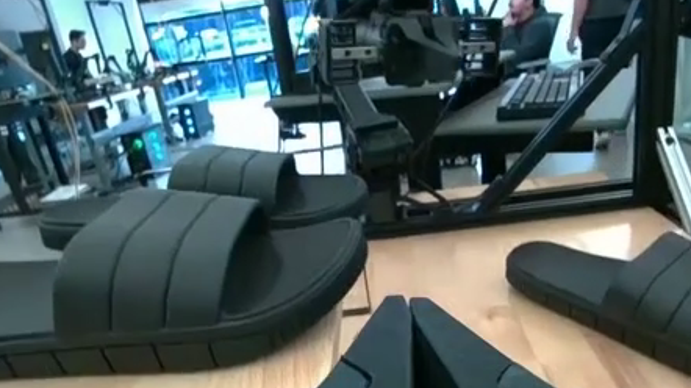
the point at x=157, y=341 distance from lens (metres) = 0.216
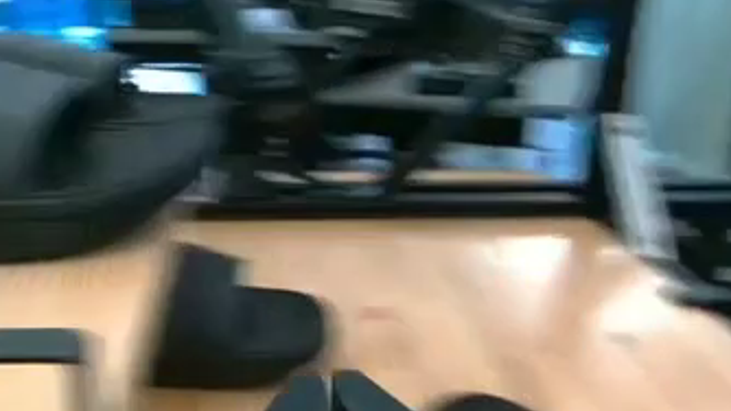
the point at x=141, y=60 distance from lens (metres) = 1.155
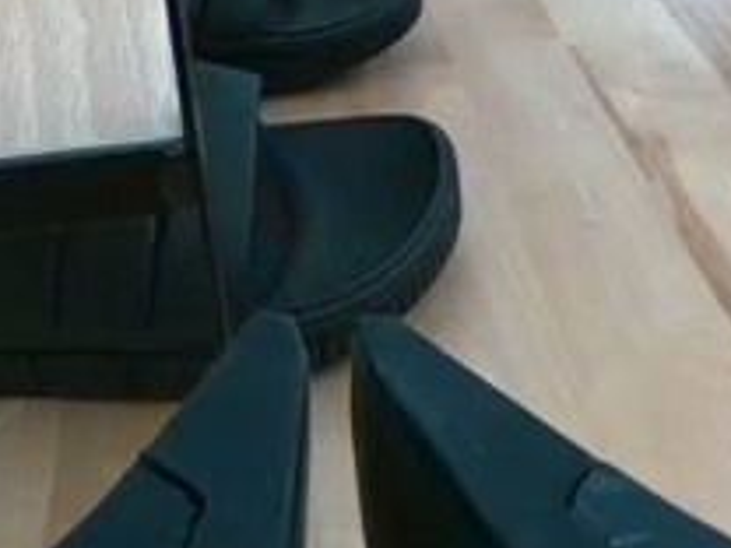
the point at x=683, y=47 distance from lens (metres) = 0.461
